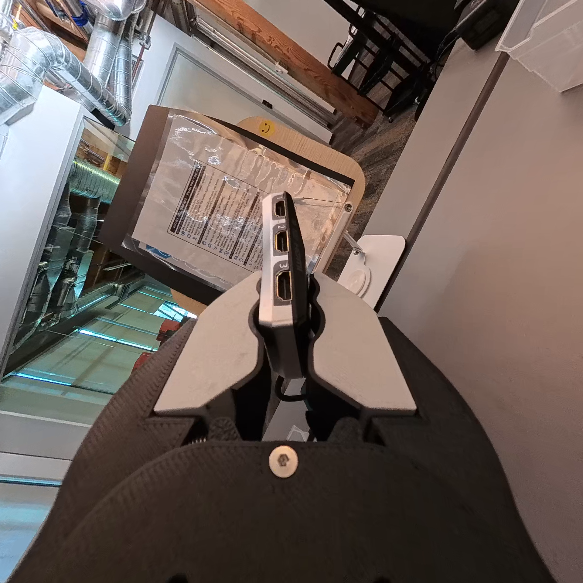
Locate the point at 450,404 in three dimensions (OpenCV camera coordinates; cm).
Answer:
(4.2, 3.0, 6.4)

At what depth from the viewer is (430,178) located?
1.461 feet

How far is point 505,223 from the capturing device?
295 millimetres

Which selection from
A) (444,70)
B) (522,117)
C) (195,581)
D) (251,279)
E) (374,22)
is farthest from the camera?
(374,22)

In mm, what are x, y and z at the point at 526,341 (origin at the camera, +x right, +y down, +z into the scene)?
(226, 48, 236)

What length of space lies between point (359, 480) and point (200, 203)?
427 millimetres

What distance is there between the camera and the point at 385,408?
6.4 centimetres

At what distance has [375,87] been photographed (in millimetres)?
2960

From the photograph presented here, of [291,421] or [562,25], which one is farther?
[291,421]

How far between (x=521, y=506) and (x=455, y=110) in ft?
1.91

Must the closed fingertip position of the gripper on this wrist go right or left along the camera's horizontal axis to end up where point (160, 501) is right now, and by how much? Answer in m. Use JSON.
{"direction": "left", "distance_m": 0.023}

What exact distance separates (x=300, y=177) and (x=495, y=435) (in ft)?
1.30

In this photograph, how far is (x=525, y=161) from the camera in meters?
0.30

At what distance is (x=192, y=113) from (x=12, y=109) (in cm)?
263.5

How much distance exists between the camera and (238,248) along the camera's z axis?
16.01 inches

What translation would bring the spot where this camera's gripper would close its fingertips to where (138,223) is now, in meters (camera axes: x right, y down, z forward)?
(-0.253, -0.104, 0.260)

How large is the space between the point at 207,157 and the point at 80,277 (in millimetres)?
4588

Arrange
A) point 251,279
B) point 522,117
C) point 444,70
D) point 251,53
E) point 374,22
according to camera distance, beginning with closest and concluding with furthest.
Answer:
point 251,279 < point 522,117 < point 444,70 < point 374,22 < point 251,53

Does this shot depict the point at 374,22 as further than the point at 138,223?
Yes

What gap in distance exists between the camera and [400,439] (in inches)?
2.25

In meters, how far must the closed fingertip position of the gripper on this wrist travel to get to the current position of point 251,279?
0.03

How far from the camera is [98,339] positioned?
4680 millimetres

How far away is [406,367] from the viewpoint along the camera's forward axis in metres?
0.07

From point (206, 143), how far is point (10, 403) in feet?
12.05

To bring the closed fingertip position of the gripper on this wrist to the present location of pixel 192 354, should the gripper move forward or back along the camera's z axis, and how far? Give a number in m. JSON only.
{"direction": "back", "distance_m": 0.065}

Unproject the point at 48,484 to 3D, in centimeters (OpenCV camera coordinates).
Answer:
(-226.8, 180.1, 228.3)

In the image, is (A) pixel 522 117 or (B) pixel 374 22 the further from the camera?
(B) pixel 374 22
